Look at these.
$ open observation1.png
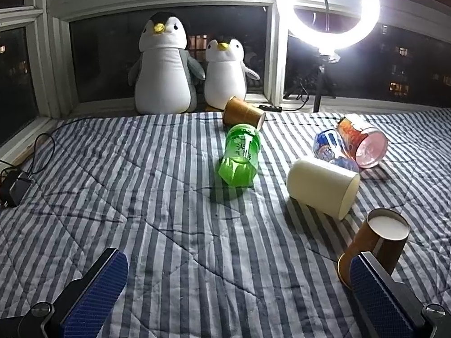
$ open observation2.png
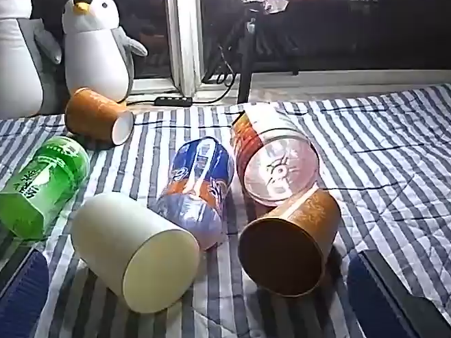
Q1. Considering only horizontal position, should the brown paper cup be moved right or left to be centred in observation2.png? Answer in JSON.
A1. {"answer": "right"}

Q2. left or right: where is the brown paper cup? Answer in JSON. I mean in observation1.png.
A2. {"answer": "right"}

